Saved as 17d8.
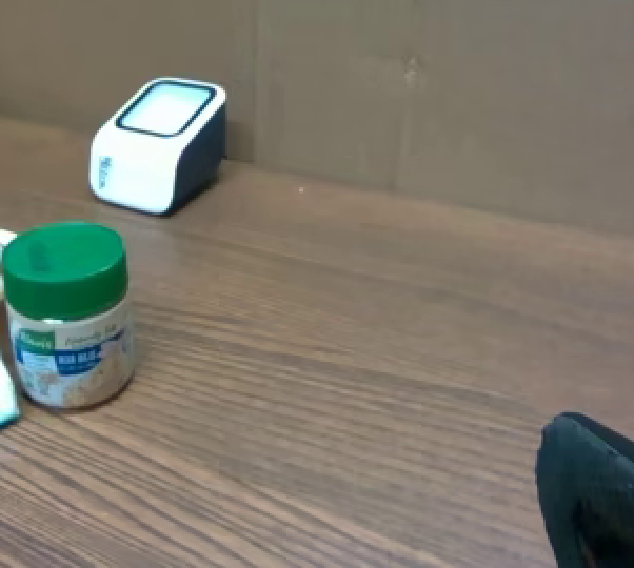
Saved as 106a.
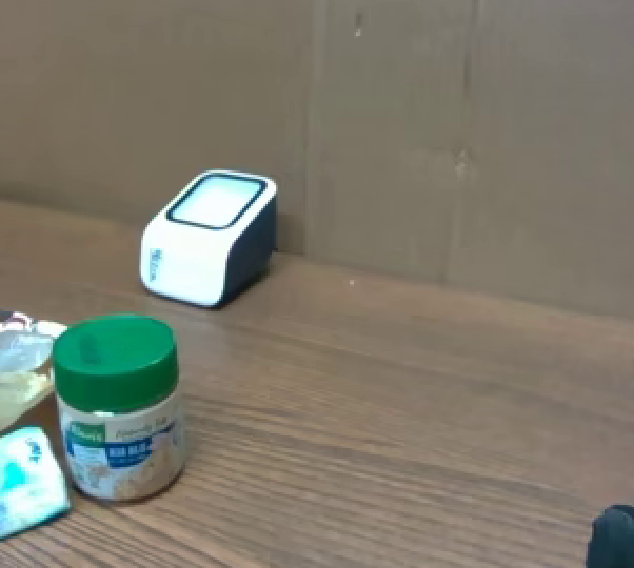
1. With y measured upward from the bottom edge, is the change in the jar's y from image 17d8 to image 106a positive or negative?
Negative.
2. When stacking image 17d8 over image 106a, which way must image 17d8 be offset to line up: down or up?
Down.
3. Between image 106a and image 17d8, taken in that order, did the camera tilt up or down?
Down.
